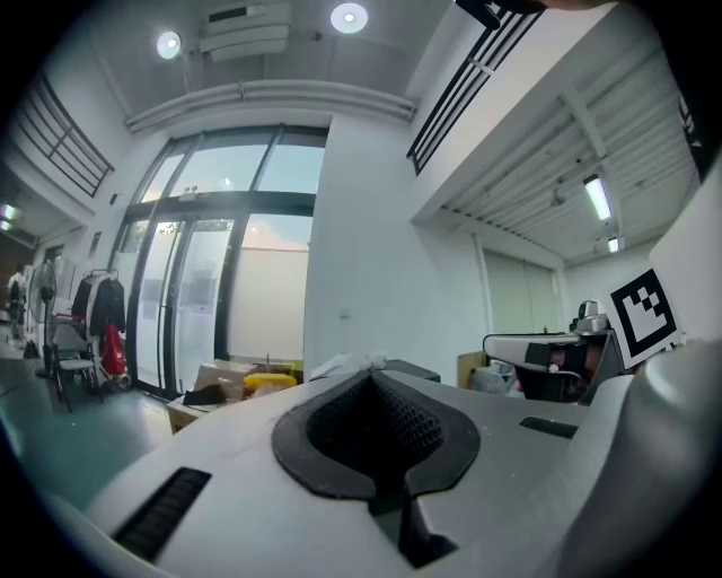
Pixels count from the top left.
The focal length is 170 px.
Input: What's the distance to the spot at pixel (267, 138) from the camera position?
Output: about 6.9 feet
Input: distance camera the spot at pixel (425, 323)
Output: about 5.9 feet
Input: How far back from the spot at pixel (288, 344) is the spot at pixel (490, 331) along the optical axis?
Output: about 1.0 feet
